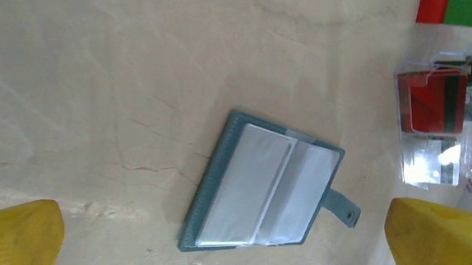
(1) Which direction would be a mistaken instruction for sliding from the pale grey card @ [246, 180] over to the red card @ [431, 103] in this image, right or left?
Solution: left
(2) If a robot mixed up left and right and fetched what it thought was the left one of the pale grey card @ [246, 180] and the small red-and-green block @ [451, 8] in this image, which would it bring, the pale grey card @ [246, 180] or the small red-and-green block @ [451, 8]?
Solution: the small red-and-green block
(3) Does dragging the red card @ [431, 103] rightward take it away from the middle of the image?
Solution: yes
